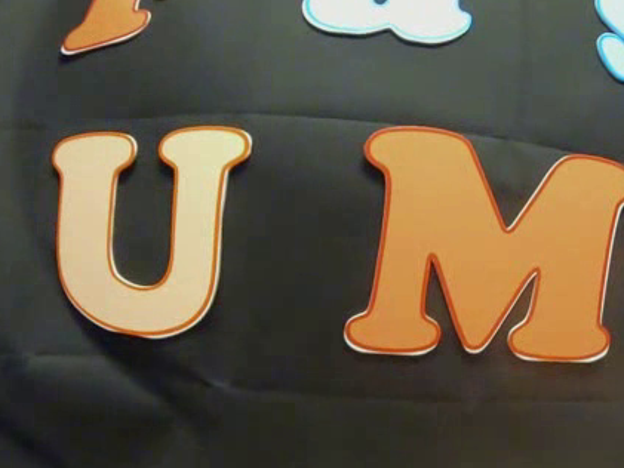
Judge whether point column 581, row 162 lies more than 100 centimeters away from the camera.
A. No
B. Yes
A
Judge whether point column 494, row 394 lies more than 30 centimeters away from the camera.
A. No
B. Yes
B
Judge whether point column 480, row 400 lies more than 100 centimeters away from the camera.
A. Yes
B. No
B
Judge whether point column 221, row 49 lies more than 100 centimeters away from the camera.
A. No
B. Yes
A
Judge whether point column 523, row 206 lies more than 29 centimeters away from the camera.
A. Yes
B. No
A
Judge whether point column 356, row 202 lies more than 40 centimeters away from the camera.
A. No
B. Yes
B
